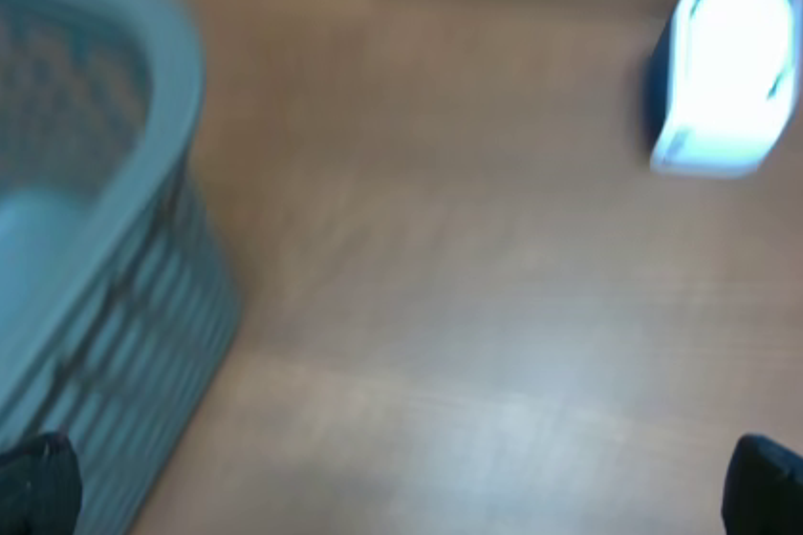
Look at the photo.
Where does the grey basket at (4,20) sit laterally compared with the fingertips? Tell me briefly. Probably 7.2 inches left.
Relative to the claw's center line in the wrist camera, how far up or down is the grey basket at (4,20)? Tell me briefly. The grey basket at (4,20) is 1.6 inches up.
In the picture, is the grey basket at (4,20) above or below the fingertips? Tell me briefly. The grey basket at (4,20) appears above the fingertips in the picture.
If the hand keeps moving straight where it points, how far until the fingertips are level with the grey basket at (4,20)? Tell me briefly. It's 9.4 inches.
